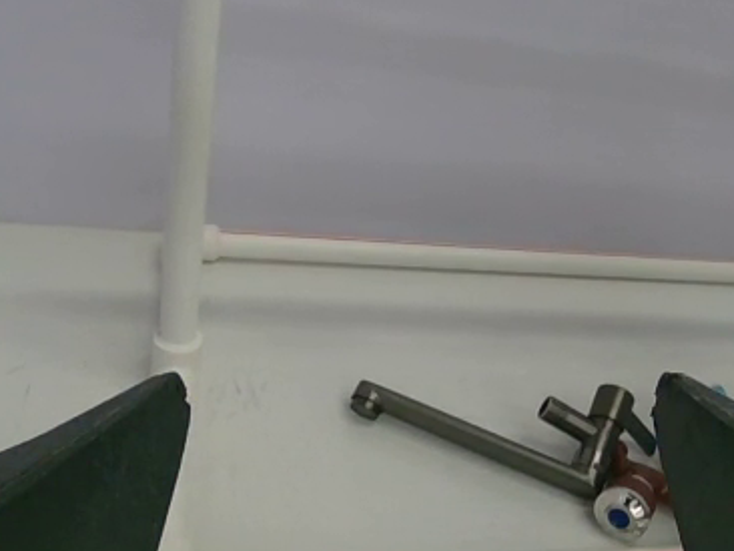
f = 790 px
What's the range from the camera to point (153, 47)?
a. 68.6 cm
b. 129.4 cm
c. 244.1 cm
a. 68.6 cm

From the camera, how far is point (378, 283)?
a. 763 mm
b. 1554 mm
a. 763 mm

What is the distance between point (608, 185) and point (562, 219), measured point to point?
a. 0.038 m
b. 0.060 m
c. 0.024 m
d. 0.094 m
b. 0.060 m

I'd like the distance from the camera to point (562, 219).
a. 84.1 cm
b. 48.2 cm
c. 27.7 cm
a. 84.1 cm

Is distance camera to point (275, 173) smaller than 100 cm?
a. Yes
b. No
a. Yes

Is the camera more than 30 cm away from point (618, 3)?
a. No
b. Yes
b. Yes

